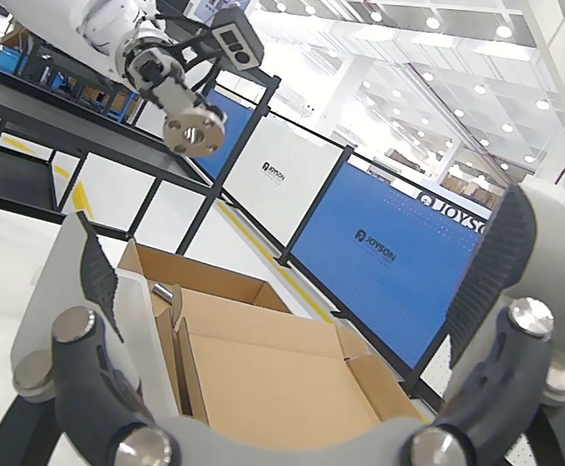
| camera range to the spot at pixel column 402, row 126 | 6302 mm |
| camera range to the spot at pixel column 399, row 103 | 6202 mm |
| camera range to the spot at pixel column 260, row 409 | 443 mm |
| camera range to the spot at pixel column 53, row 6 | 443 mm |
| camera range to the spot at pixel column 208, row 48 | 441 mm |
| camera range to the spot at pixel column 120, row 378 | 79 mm |
